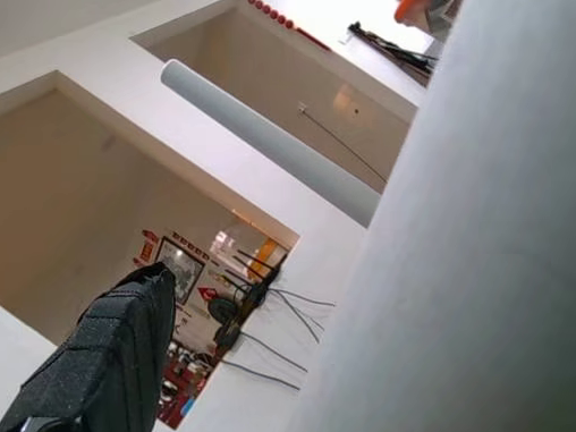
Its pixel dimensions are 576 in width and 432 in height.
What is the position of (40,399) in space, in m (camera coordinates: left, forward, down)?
(0.035, 0.061, 0.026)

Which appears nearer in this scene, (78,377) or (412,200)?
(78,377)

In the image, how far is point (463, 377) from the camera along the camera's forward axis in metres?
0.07

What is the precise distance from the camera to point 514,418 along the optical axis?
0.237 ft

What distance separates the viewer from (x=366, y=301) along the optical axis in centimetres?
9.1

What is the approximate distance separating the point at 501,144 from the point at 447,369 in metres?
0.04

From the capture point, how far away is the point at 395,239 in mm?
89

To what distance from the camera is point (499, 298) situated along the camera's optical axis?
0.236ft

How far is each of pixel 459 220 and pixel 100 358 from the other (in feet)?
0.20

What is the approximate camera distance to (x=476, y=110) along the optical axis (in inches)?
3.16

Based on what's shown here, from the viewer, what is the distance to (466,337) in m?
0.07

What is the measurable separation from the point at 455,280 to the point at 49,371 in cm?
6.6

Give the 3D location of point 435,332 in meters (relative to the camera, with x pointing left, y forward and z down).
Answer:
(-0.025, 0.077, 0.020)

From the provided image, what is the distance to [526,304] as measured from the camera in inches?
2.76

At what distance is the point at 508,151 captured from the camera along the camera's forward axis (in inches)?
2.92

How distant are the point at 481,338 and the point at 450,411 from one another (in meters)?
0.01

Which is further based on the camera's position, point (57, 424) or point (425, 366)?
point (425, 366)

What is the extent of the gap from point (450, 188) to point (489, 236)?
11 millimetres

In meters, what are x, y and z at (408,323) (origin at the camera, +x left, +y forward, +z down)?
(-0.021, 0.082, 0.019)

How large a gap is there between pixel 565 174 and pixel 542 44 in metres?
0.02
